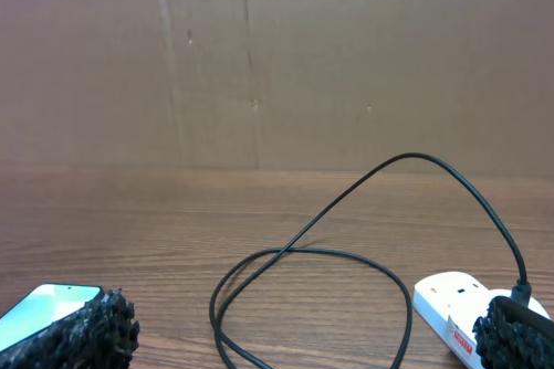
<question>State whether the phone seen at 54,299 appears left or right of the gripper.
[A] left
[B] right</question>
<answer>[A] left</answer>
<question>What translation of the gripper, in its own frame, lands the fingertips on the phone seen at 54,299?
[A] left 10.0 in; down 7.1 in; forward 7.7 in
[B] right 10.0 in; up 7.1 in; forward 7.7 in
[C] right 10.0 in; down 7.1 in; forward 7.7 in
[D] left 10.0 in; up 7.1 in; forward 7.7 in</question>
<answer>[A] left 10.0 in; down 7.1 in; forward 7.7 in</answer>
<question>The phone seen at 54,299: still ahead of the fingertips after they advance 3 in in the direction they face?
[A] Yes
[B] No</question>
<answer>[A] Yes</answer>
